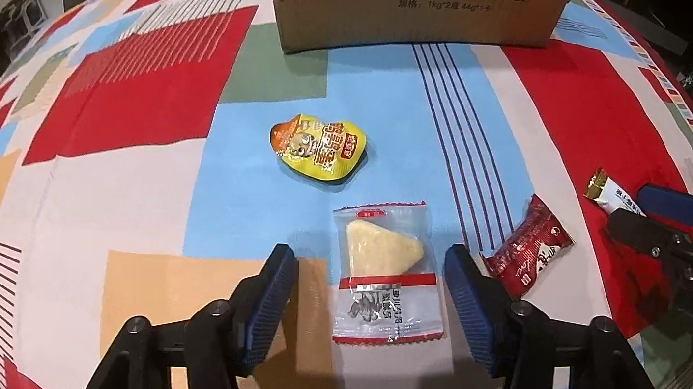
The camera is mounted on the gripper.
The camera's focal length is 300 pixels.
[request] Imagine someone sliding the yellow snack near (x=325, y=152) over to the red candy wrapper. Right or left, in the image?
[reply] Right.
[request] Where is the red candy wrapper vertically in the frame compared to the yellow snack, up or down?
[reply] Down.
